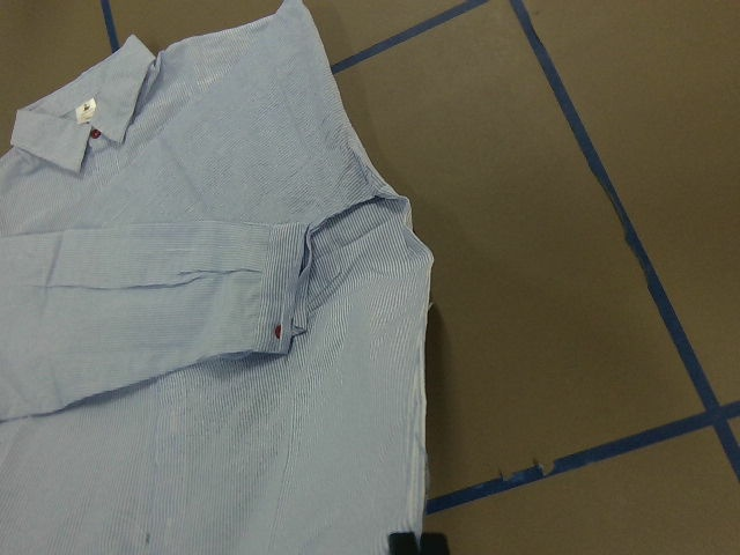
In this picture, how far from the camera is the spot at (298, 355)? 46.1 centimetres
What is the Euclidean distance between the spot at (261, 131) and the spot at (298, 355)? 21.9 centimetres
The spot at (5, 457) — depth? 51.7 centimetres
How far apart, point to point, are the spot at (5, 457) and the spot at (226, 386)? 24.7 centimetres
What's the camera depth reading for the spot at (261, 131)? 51.4 centimetres
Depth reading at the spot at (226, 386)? 46.9 centimetres
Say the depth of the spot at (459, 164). 46.4 centimetres
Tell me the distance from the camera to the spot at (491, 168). 45.6 centimetres
